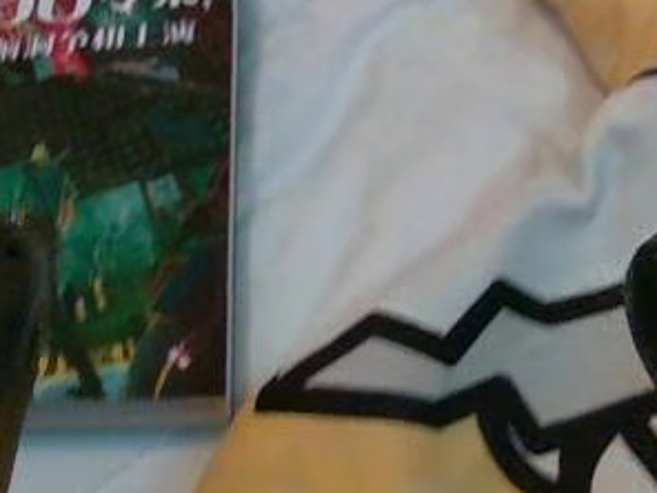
**What's the range from the camera to the spot at pixel (289, 296), in millimeters?**
Approximately 212 millimetres.

**Give the range difference of the spot at pixel (569, 14) relative to the spot at pixel (571, 180). Report lengths in millimeters.**
Roughly 62 millimetres farther from the camera.

**Which one is closer to the lens, the spot at pixel (216, 27) or the spot at pixel (100, 254), in this image?**
Going with the spot at pixel (100, 254).

**Less than 300 millimetres from the camera: is that where the spot at pixel (382, 194) is?**
yes

**Could you estimate how far the spot at pixel (354, 109) is from the camera, in millimeters?**
It's about 251 millimetres away.

